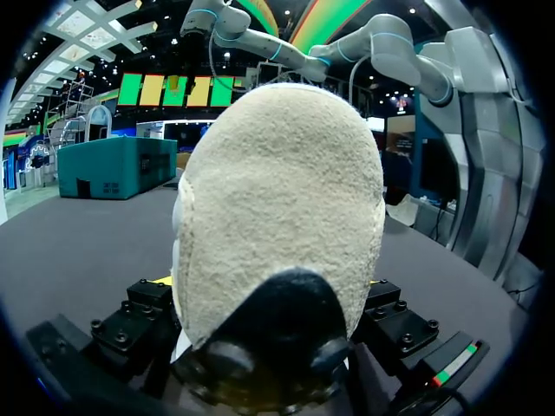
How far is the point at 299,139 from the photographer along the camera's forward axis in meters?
0.048

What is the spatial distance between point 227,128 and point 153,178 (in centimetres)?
51.6

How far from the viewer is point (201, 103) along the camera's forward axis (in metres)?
3.906

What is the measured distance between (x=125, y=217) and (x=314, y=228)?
1.025 ft

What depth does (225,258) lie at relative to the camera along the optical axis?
0.149 feet

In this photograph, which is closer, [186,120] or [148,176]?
[148,176]

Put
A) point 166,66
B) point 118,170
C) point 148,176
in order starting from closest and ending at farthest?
point 118,170 → point 148,176 → point 166,66

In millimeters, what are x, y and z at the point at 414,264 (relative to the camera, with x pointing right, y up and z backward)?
(184, -73, -173)

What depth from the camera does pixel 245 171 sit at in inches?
1.88

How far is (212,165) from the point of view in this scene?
0.049m

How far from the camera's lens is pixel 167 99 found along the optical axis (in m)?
3.637

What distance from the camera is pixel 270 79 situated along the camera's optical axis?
1.967 meters

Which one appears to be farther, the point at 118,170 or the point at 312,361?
the point at 118,170

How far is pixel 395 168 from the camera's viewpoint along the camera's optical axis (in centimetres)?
293.9

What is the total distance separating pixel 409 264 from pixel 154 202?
445mm

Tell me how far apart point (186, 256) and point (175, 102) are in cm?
521.4

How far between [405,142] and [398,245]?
3425mm

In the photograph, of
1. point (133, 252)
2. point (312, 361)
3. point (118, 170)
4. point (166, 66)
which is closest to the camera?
point (312, 361)

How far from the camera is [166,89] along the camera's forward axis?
138.56 inches

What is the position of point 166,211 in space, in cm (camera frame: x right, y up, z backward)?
(-18.1, -0.8, -28.0)

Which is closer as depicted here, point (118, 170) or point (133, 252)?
point (133, 252)

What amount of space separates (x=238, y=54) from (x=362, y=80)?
10.747 ft

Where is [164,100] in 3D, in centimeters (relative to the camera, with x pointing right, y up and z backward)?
(-282.1, 282.9, -361.5)
